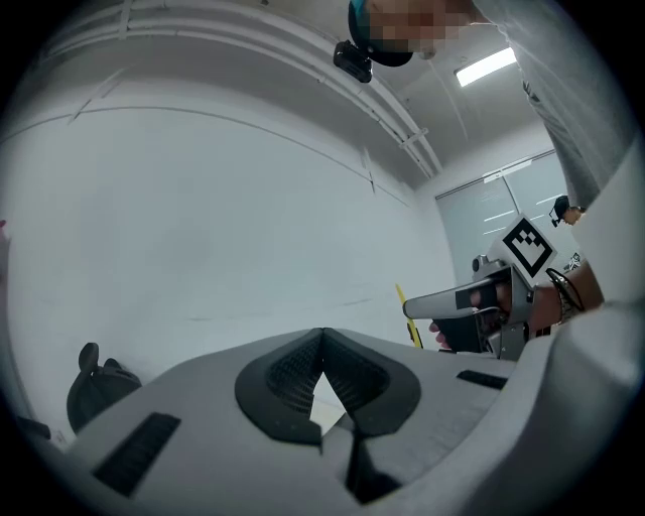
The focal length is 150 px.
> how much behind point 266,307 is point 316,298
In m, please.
0.150
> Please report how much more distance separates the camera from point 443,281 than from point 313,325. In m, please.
1.028
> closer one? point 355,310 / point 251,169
point 251,169
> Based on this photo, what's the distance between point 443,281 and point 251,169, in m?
2.425
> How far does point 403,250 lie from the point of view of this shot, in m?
1.444
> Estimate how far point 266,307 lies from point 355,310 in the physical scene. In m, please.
0.533
